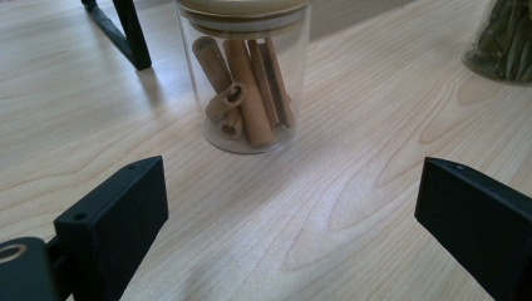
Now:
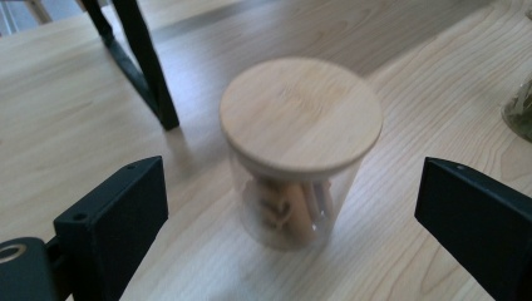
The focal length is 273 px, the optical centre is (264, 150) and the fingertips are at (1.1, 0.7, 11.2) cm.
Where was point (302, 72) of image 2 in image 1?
out of view
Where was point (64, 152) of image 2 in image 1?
[34, 86]
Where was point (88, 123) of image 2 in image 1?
[62, 65]
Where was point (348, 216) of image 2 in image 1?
[307, 130]
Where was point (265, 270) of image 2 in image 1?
[220, 171]
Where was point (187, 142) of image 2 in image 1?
[158, 78]
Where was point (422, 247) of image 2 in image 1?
[379, 152]
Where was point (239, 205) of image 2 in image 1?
[201, 122]
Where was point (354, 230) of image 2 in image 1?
[313, 140]
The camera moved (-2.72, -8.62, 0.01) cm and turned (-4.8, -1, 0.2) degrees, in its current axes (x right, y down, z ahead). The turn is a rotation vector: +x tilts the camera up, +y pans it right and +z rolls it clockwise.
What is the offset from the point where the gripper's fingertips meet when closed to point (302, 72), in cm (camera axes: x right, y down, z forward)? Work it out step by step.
In image 1: out of view, so can't triangulate
Depth ~ 17.3 cm
Right of the camera = (x - centre x) * depth / focal length = (302 - 264) * 17.3 / 273 = 2.4 cm
Down from the camera = (y - centre y) * depth / focal length = (72 - 150) * 17.3 / 273 = -4.9 cm
Offset = (right, down, depth) - fingertips = (2.4, -4.9, 17.3) - (1.1, 0.7, 11.2) = (1.3, -5.6, 6.1) cm
Is that point where the fingertips would close? no
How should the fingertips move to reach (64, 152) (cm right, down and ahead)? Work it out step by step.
In image 1: (34, 86)
Lens distortion: small
With the camera's turn undone = (34, 86) rotated by (4.8, 1, -0.2) degrees = (37, 63)
Shift in y = 63 - 152 = -89 px
Pixels from centre = 63 - 150 = -87 px
Depth = (focal length * move down - pixels from centre * move ahead) / shift = (273 * (-8.62) - (-87) * 0.01) / (-89) = (-2353.26 - (-0.87)) / (-89) = -2352.39 / (-89) = 26.4 cm
Right of the camera ~ -19.6 cm
Down from the camera ~ 0.2 cm
Offset = (right, down, depth) - fingertips = (-19.6, 0.2, 26.4) - (1.1, 0.7, 11.2) = (-20.7, -0.5, 15.2) cm
Is that point where the fingertips would close? no
